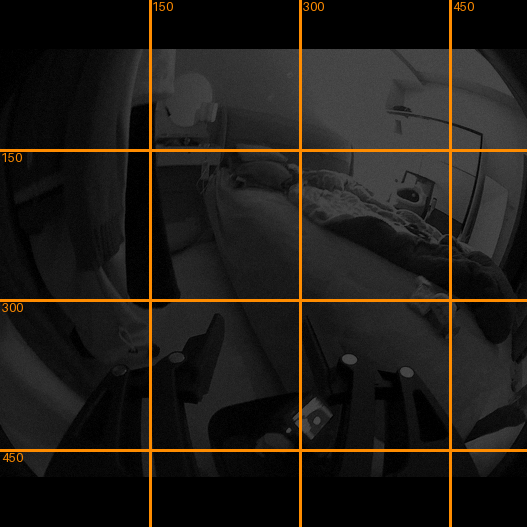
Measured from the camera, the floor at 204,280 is 104.1 centimetres away.
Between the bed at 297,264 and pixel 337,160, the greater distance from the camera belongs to pixel 337,160.
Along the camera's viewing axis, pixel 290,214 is 78.5 centimetres out.
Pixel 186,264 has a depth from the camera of 114.0 centimetres.
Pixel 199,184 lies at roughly 142.3 centimetres from the camera.
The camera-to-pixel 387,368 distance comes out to 25.9 centimetres.
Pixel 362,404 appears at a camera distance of 4.7 centimetres.
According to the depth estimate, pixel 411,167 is 183.3 centimetres from the camera.
